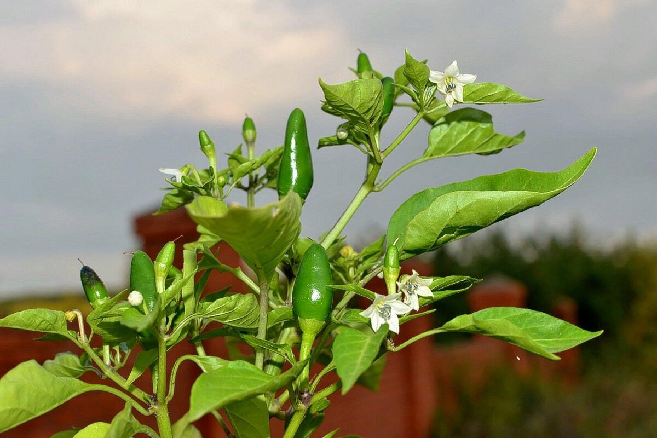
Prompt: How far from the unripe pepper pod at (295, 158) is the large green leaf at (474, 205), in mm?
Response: Roughly 97 millimetres.

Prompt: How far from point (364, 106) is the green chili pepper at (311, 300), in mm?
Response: Roughly 101 millimetres.

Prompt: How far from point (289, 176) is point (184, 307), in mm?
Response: Roughly 85 millimetres.

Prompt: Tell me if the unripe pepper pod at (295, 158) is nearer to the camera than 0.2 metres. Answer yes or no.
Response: no

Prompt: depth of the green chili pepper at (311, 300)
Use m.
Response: The depth is 0.414 metres.

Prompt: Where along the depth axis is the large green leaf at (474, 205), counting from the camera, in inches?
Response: Approximately 16.9 inches.

